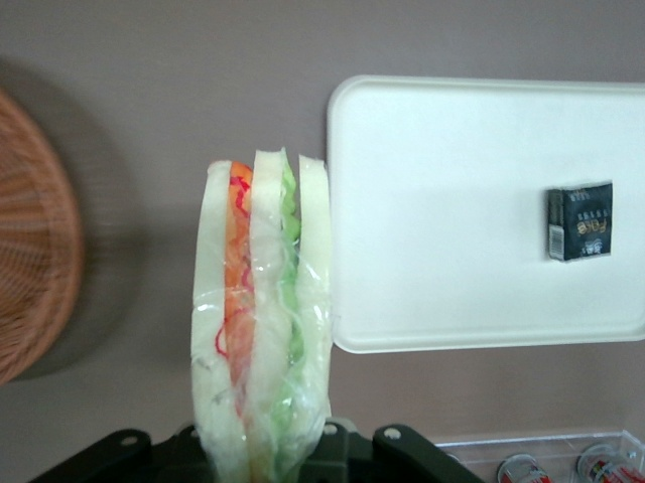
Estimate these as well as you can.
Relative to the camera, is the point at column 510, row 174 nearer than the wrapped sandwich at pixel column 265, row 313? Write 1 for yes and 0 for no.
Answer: 0
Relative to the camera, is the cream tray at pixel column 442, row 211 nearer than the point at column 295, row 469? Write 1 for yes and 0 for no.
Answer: 0
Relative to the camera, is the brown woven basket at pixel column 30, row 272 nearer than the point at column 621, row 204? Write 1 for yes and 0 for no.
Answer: 1
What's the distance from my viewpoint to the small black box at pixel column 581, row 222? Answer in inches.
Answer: approx. 15 inches
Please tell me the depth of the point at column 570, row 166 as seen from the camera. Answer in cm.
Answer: approx. 39 centimetres
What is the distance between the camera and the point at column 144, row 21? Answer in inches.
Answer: approx. 13 inches
